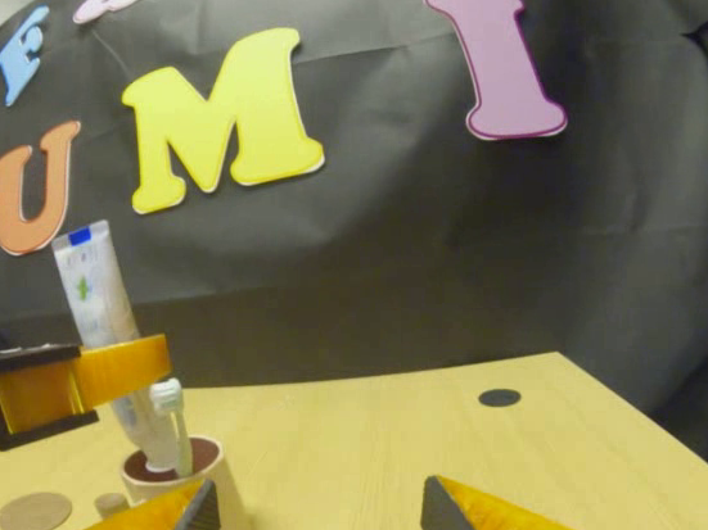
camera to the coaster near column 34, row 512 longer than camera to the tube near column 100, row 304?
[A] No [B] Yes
[B]
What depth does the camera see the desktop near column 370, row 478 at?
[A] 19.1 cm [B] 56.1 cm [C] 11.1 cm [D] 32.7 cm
[D]
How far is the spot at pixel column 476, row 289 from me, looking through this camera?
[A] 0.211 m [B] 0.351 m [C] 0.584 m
[C]
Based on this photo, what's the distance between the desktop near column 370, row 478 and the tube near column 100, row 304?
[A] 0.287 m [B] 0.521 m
[A]
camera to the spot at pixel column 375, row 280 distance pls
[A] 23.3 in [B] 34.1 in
[A]
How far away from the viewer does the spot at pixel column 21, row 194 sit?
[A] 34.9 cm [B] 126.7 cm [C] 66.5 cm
[C]
